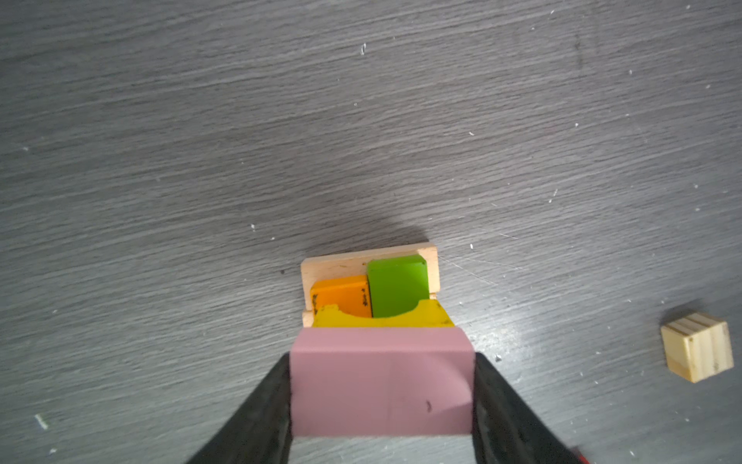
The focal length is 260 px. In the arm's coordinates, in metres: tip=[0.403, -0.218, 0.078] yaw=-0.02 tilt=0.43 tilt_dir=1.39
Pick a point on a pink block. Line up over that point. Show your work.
Pink block: pixel (382, 386)
Spot straight below the gripper: (376, 373)
Offset right in the image ≈ 0.000 m
Offset up in the image ≈ 0.004 m
Image right, in the arm's axes = (cos(yaw), sin(yaw)) = (cos(-0.02), sin(-0.02)) = (1.000, -0.020)
Image up, in the arm's axes = (-sin(yaw), cos(yaw)) = (0.020, 1.000)
Move = offset right × image right + offset up × image up = 0.000 × (1.000, -0.020) + 0.004 × (0.020, 1.000) = (0.000, 0.004) m
Goal = tip + move = (0.403, -0.218) + (0.000, 0.004) = (0.403, -0.214) m
Length of the move = √(0.000² + 0.004²) = 0.004 m
Lined up already (within 0.02 m)? 0.004 < 0.02, so yes
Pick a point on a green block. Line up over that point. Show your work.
Green block: pixel (397, 285)
Spot straight below the gripper: (376, 373)
Offset right in the image ≈ 0.013 m
Offset up in the image ≈ 0.021 m
Image right, in the arm's axes = (cos(yaw), sin(yaw)) = (cos(-0.02), sin(-0.02)) = (1.000, -0.020)
Image up, in the arm's axes = (-sin(yaw), cos(yaw)) = (0.020, 1.000)
Move = offset right × image right + offset up × image up = 0.013 × (1.000, -0.020) + 0.021 × (0.020, 1.000) = (0.013, 0.021) m
Goal = tip + move = (0.403, -0.218) + (0.013, 0.021) = (0.416, -0.197) m
Length of the move = √(0.013² + 0.021²) = 0.025 m
Lined up already (within 0.02 m)? 0.025 ≥ 0.02, so no
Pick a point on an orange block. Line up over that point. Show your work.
Orange block: pixel (339, 295)
Spot straight below the gripper: (376, 373)
Offset right in the image ≈ -0.015 m
Offset up in the image ≈ 0.017 m
Image right, in the arm's axes = (cos(yaw), sin(yaw)) = (cos(-0.02), sin(-0.02)) = (1.000, -0.020)
Image up, in the arm's axes = (-sin(yaw), cos(yaw)) = (0.020, 1.000)
Move = offset right × image right + offset up × image up = -0.015 × (1.000, -0.020) + 0.017 × (0.020, 1.000) = (-0.015, 0.017) m
Goal = tip + move = (0.403, -0.218) + (-0.015, 0.017) = (0.388, -0.201) m
Length of the move = √((-0.015)² + 0.017²) = 0.023 m
Lined up already (within 0.02 m)? 0.023 ≥ 0.02, so no
